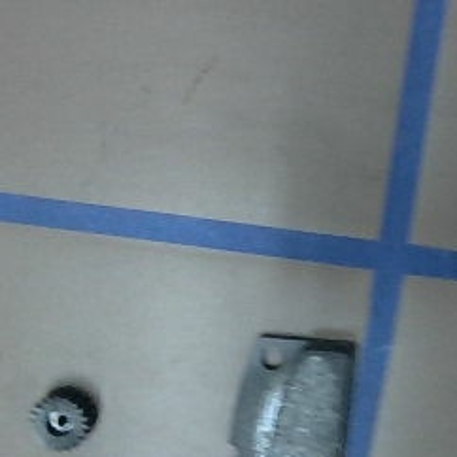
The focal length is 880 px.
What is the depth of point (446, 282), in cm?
29.2
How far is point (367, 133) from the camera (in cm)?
28.2
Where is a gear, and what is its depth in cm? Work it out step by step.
Location: (67, 414)
Edges: (42, 440), (87, 395)
Size in pixels = √((87 - 42)² + (440 - 395)²) = 64 px
Real size ≈ 2.2 cm
Depth = focal length · real size / size in pixels = 880 · 2.2 / 64 = 30.3 cm
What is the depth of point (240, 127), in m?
0.286
